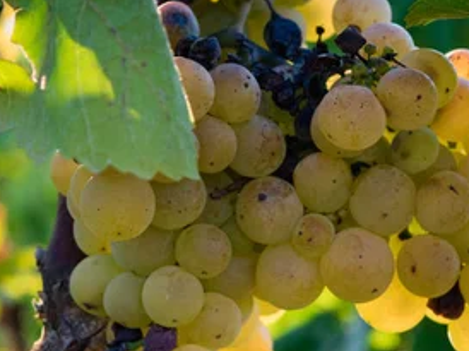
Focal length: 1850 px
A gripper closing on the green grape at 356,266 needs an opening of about 1.5cm.
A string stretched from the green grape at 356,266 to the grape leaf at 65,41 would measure 8.1cm.
